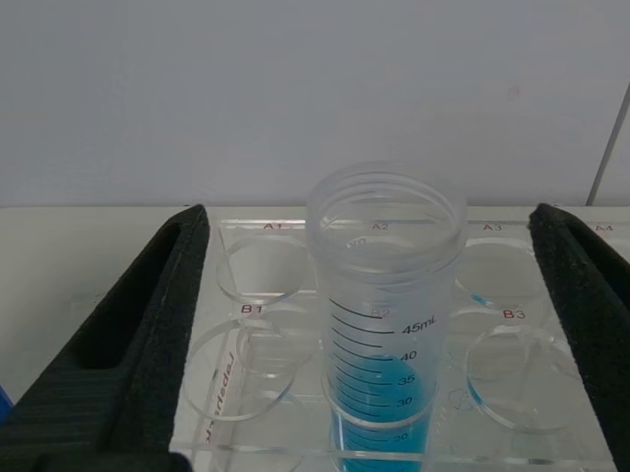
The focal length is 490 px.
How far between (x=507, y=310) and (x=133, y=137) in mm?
215

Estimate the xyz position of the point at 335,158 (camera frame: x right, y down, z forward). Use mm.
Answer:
(11, -43, 268)

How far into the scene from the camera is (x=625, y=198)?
0.268 meters

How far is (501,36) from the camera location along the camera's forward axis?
8.36 inches

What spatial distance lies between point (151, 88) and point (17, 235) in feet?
0.439

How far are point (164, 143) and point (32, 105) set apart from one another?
71 mm

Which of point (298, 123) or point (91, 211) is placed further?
point (91, 211)

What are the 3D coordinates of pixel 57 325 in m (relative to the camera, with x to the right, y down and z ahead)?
(-0.133, 0.047, 0.257)

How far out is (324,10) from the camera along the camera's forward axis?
213 millimetres

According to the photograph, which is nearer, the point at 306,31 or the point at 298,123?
the point at 306,31

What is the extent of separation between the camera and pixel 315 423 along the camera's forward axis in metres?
0.192

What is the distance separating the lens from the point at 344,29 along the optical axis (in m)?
0.218

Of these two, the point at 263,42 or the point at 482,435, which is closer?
the point at 482,435

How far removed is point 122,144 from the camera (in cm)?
27.8

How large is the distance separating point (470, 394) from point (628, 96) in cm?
16.1

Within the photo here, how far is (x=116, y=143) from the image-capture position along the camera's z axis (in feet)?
0.914

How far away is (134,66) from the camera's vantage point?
24.3 centimetres
